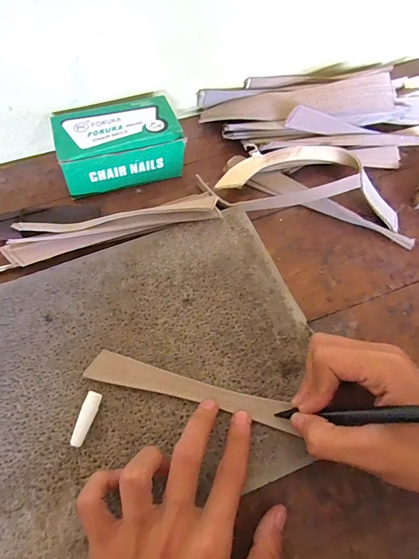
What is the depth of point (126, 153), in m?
0.342
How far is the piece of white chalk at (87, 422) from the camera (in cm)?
25.6
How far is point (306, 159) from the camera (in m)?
0.347
